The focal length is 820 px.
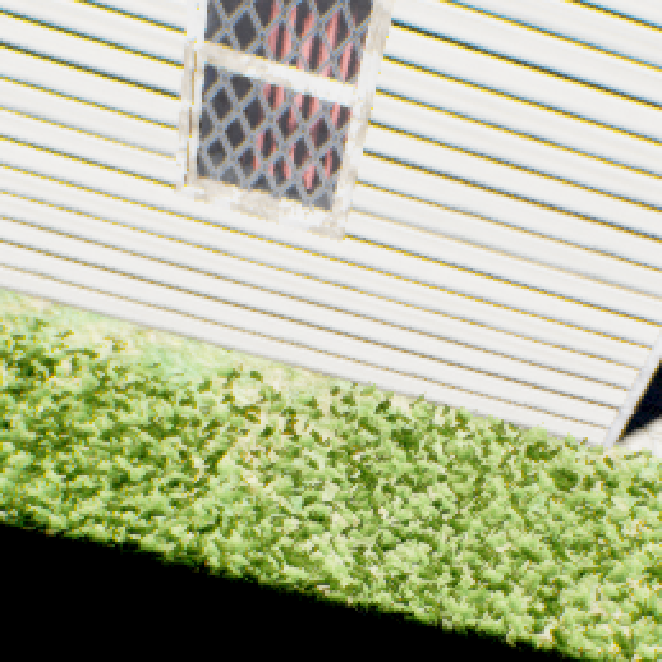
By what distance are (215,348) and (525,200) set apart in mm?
2250

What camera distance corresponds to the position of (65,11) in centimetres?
496

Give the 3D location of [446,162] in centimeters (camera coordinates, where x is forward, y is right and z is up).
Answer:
(496, 67, 90)

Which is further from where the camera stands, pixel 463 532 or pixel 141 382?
pixel 141 382

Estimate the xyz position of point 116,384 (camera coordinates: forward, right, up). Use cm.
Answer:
(519, -130, -37)

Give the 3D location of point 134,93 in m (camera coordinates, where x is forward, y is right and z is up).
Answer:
(5.10, -1.07, 1.24)

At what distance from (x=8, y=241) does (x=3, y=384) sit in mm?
1105

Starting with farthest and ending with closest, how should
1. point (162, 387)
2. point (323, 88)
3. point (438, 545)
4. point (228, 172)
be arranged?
1. point (228, 172)
2. point (162, 387)
3. point (323, 88)
4. point (438, 545)

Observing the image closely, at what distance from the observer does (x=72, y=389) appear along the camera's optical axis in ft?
16.3

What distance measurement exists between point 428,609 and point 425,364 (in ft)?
6.46

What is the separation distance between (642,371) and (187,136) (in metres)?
3.19

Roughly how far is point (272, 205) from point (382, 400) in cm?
143

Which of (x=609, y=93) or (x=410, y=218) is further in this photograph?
(x=410, y=218)

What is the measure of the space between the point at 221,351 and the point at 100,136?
1447mm

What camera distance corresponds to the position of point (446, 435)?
536cm

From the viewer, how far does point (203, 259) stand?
18.1 feet

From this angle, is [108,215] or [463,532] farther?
[108,215]

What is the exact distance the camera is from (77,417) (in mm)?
4765

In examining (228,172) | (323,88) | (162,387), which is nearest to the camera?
(323,88)

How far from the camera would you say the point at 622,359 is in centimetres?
534

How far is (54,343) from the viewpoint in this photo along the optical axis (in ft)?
17.8

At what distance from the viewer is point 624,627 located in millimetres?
4149

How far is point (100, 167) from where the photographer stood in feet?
17.5
